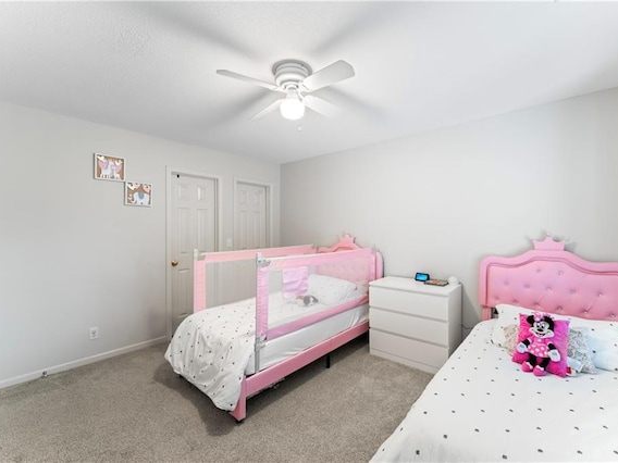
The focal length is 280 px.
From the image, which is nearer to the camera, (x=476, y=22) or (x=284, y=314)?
(x=476, y=22)

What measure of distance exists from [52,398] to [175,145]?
2.62m

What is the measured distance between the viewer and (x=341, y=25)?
1.46m

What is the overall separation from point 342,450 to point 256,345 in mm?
833

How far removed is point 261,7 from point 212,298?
2.21 meters

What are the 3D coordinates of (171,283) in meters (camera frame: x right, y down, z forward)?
(-1.62, 0.61, 3.45)

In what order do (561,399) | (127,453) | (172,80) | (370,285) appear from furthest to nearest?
(370,285) > (172,80) > (127,453) > (561,399)

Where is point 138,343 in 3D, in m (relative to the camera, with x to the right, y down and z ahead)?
(-1.86, 1.24, 3.21)

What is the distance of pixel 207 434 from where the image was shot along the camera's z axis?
1.86 m

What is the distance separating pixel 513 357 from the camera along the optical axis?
5.54ft

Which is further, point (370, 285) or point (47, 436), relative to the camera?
point (370, 285)

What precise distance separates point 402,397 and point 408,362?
0.57m

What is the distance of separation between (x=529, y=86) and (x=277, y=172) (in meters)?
3.33

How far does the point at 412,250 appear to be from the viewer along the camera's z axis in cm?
315

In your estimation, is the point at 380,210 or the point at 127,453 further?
the point at 380,210

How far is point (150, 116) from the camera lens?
2.71 meters

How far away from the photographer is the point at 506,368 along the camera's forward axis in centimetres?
158

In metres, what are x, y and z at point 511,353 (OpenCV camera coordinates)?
(1.30, 0.78, 1.76)

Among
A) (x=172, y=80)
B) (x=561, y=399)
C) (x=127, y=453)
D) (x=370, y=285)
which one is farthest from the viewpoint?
(x=370, y=285)

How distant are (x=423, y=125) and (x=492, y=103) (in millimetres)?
640

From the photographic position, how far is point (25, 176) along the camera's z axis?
256 centimetres

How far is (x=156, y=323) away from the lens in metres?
3.34

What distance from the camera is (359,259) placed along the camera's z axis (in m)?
3.20
